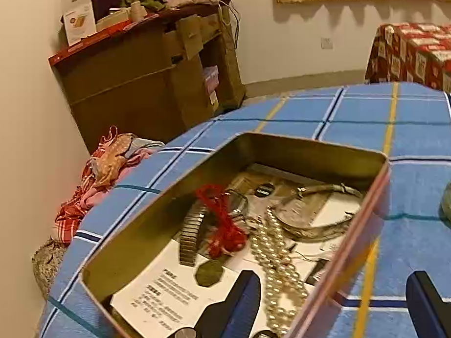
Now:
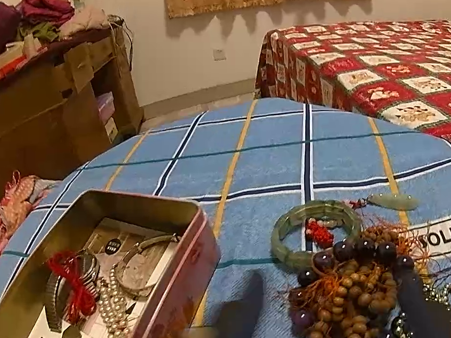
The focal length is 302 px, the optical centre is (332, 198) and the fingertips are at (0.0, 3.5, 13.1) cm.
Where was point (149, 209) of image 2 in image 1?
[316, 158]
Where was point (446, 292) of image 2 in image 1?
out of view
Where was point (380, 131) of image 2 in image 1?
out of view
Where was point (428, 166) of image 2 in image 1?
out of view
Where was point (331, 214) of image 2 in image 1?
out of view
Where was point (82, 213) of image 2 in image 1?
[234, 153]
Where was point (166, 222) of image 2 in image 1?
[330, 173]
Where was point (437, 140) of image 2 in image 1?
out of view
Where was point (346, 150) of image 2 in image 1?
out of view
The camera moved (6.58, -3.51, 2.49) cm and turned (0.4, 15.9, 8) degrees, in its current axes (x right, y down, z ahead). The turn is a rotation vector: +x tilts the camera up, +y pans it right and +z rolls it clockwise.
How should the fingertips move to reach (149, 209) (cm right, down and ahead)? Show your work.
In image 1: (316, 158)
Lens distortion: too large to triangulate
Depth ≈ 21.1 cm
Right of the camera ≈ -14.7 cm
Down from the camera ≈ 0.9 cm
From the fingertips = (right, down, depth) - fingertips = (-14.7, 0.9, 21.1) - (0.0, 3.5, 13.1) = (-14.7, -2.6, 8.0) cm
Between the fingers? no
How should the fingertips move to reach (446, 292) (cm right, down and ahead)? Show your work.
In image 1: out of view, so can't triangulate
Depth ≈ 18.6 cm
Right of the camera ≈ 7.7 cm
Down from the camera ≈ 6.3 cm
From the fingertips = (right, down, depth) - fingertips = (7.7, 6.3, 18.6) - (0.0, 3.5, 13.1) = (7.7, 2.8, 5.5) cm
Between the fingers? no
